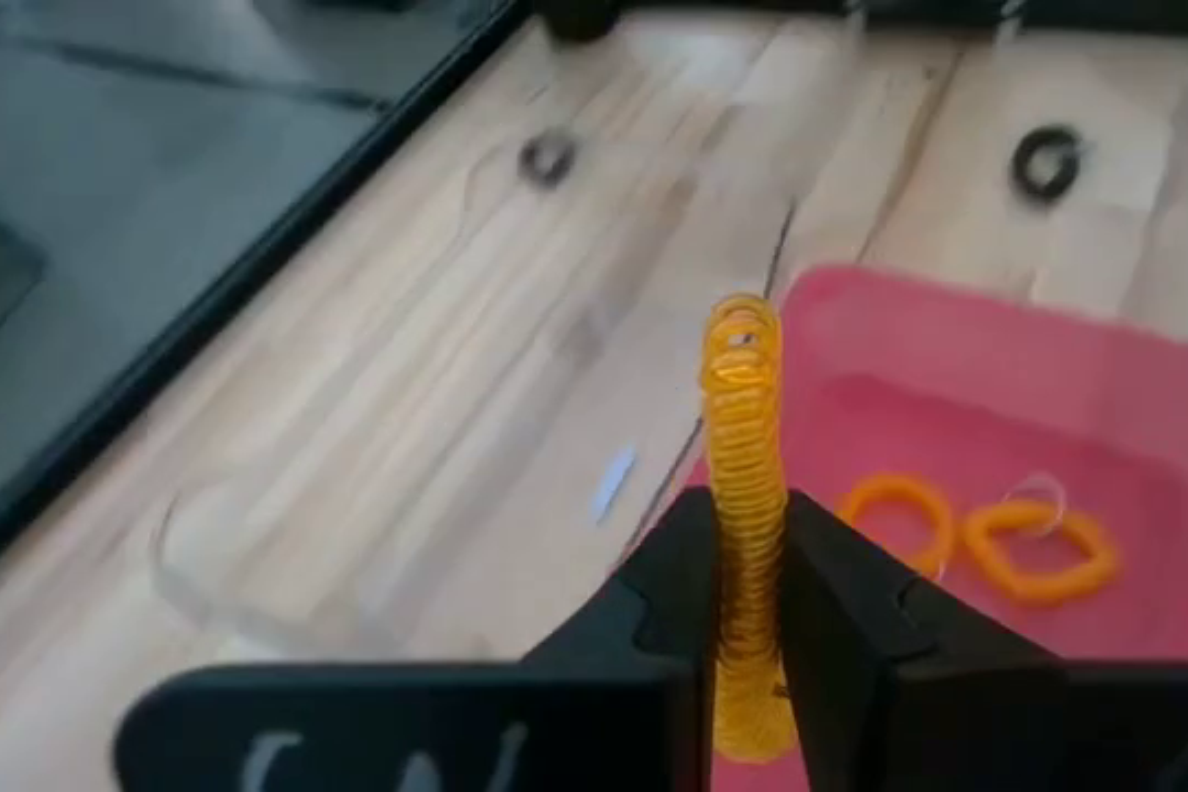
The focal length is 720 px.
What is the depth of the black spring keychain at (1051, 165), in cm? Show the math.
Real size ≈ 4.3 cm
Edges: (1016, 147), (1077, 178)
Size in the image = √((1077 − 1016)² + (178 − 147)²) = 68 px
Depth = focal length × real size / size in the image = 720 × 4.3 / 68 = 45.5 cm
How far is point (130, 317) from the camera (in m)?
2.05
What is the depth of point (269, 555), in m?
0.38
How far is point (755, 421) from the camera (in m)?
0.10
